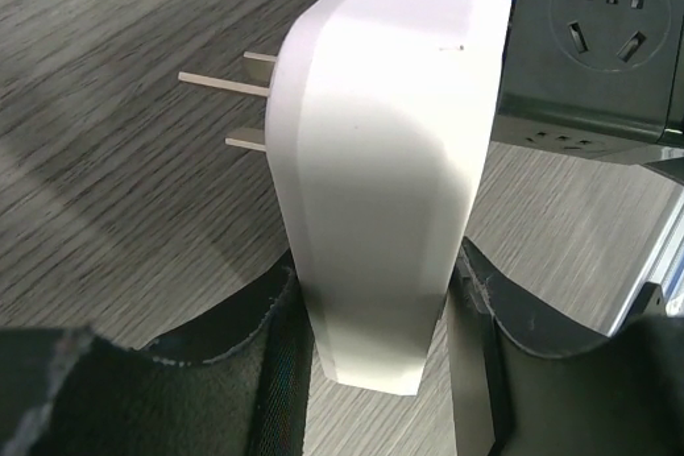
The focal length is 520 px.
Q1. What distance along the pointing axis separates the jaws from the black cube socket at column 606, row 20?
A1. About 28 mm.

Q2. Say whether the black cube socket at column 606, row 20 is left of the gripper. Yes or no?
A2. No.

